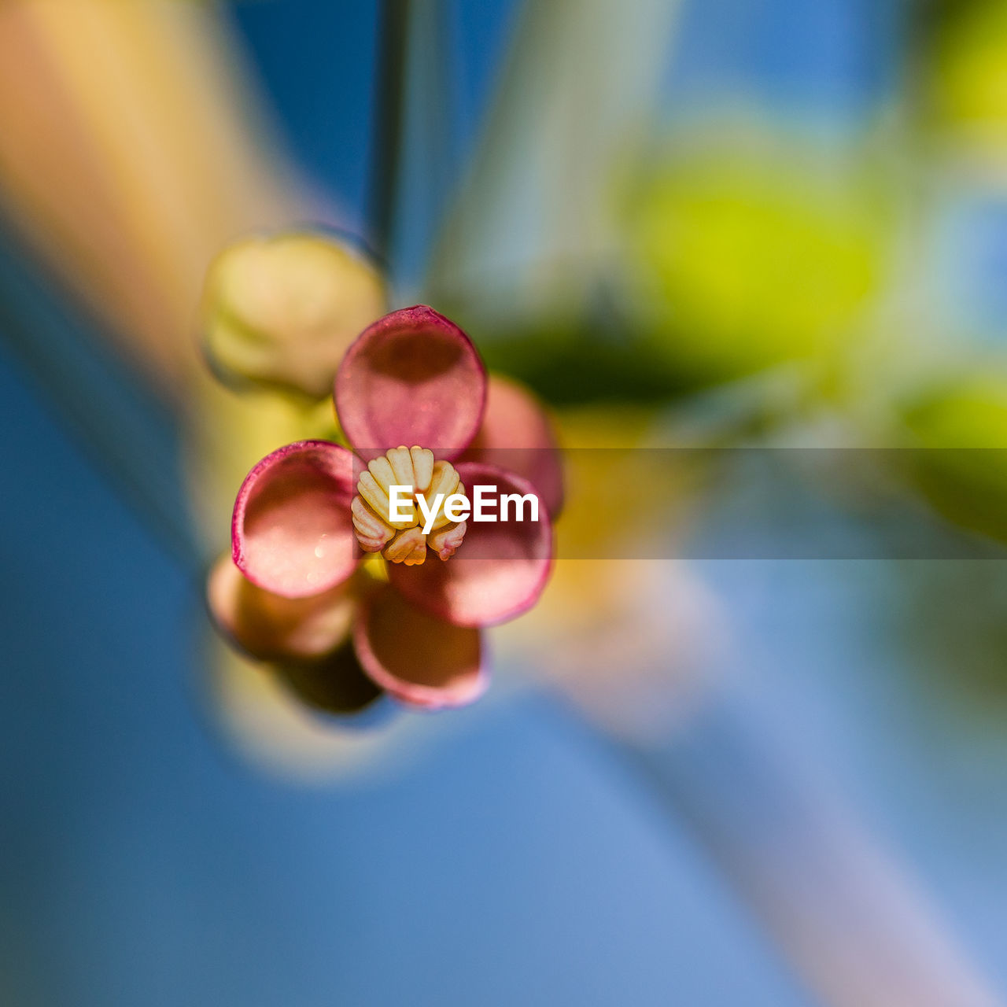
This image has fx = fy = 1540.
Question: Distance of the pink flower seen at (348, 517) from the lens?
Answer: 52 millimeters

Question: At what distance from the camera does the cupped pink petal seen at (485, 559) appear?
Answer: 52 millimeters

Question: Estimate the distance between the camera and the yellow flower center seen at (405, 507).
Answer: 50 millimeters

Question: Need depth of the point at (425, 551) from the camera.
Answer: 51 millimeters

